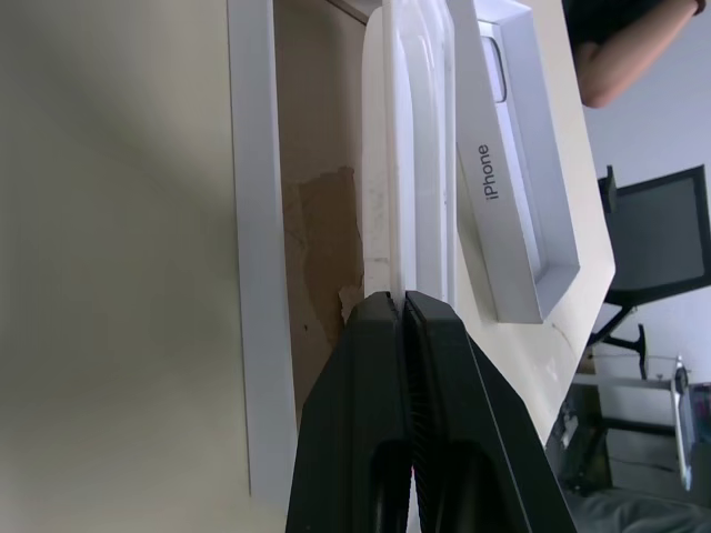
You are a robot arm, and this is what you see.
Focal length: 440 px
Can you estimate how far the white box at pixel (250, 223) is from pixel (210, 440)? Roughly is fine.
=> 0.06 meters
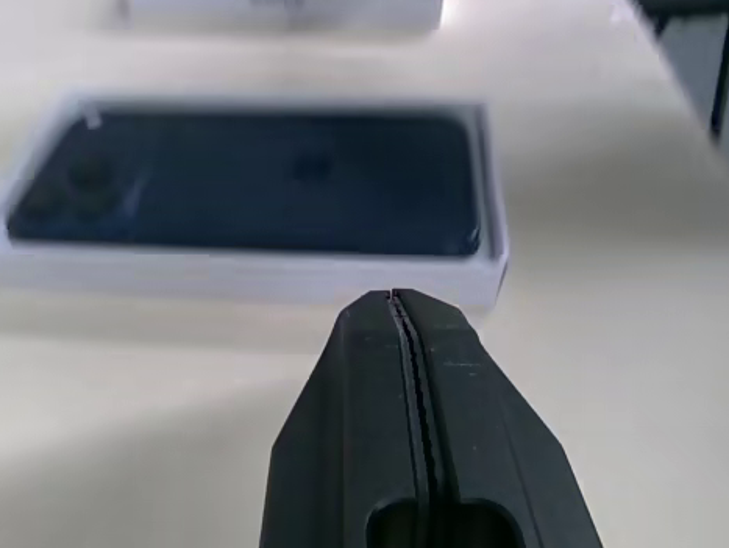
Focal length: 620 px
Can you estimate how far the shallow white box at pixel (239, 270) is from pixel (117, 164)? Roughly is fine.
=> 0.07 meters
